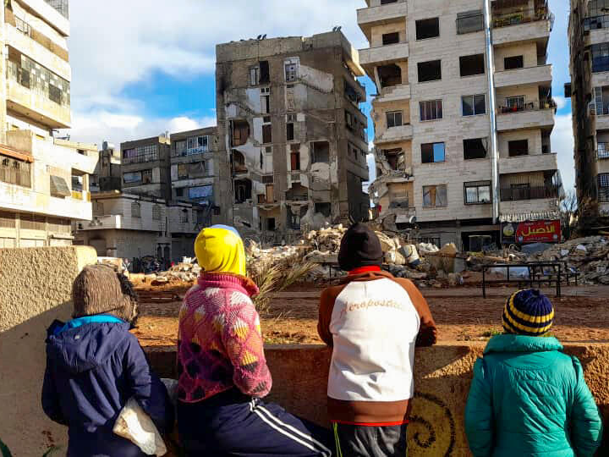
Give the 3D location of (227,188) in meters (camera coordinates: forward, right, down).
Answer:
(47.35, -6.62, -3.45)

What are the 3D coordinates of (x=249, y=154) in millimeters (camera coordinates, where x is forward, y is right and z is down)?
(46577, -4590, -6258)

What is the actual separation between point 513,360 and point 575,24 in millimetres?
48076

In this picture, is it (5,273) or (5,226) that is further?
(5,226)

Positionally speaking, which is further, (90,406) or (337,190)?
(337,190)

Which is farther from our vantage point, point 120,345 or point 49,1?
point 49,1

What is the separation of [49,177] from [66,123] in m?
6.23

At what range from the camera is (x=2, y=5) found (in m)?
32.0

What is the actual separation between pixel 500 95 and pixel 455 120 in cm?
342

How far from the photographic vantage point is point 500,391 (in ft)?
8.24

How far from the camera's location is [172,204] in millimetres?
49002

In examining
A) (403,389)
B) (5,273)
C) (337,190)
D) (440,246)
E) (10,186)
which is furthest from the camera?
(337,190)

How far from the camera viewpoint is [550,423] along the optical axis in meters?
2.44

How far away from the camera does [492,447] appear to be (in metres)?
2.55

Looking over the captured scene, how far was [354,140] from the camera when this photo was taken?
48.0 m

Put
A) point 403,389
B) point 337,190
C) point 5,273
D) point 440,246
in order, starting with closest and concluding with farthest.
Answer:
point 403,389, point 5,273, point 440,246, point 337,190

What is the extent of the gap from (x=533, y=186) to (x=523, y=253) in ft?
33.2

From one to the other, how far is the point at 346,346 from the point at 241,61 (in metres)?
47.7

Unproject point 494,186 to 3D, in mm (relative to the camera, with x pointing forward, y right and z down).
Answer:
(35230, 12374, -2729)

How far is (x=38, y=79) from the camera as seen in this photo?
34658 millimetres

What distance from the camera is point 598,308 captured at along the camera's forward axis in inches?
374

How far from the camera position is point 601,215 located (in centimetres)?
3405

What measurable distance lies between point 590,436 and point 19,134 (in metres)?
34.1
